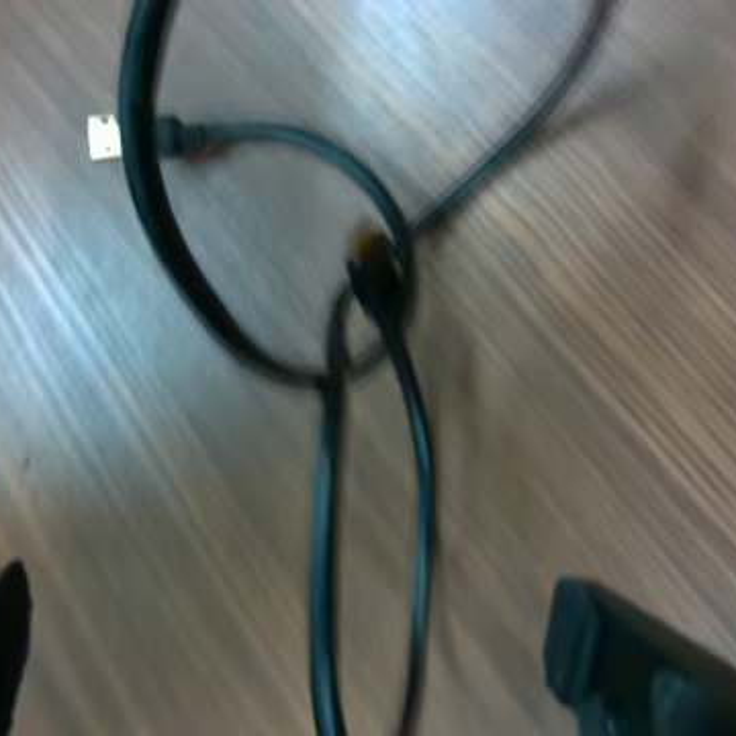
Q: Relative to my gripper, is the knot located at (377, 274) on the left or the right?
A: right
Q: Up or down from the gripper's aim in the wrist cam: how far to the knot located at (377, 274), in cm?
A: up: 1
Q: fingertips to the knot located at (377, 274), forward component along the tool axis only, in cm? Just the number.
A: 13
